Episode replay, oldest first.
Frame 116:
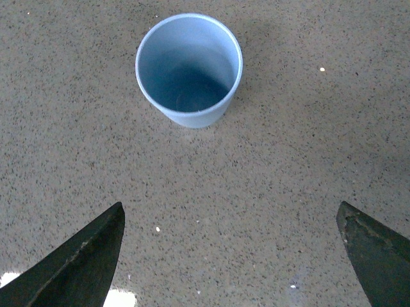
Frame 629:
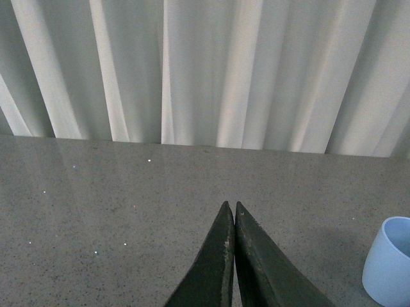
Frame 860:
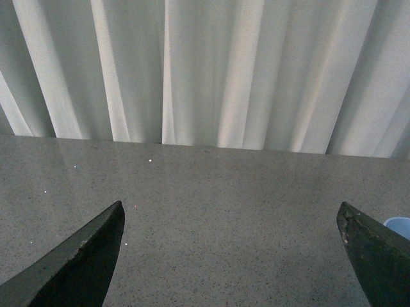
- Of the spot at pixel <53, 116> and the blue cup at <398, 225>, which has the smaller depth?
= blue cup at <398, 225>
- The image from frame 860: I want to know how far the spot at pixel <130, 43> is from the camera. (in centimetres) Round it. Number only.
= 56
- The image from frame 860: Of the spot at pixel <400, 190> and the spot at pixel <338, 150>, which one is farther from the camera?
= spot at pixel <338, 150>
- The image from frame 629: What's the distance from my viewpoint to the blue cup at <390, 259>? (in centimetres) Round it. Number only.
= 30
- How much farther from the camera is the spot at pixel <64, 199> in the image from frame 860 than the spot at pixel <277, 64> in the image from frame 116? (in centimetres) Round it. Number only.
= 19
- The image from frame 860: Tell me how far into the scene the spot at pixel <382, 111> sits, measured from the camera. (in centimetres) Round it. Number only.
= 59
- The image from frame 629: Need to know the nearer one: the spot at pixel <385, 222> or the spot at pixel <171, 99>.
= spot at pixel <385, 222>
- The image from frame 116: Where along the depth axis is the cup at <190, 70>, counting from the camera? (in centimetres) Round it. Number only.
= 26
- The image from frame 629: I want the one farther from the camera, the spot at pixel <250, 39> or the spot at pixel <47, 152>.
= spot at pixel <47, 152>
